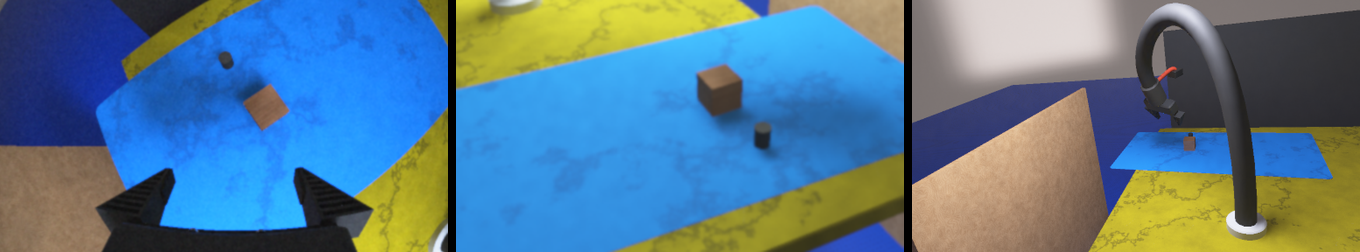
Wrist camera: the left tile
To be in line with the cube at <265, 107>, the fingertips should slide 3.5 centimeters right.
The cap at <225, 60> lies to the gripper's left.
In image space, the end effector points at the cube at <265, 107> after moving up.
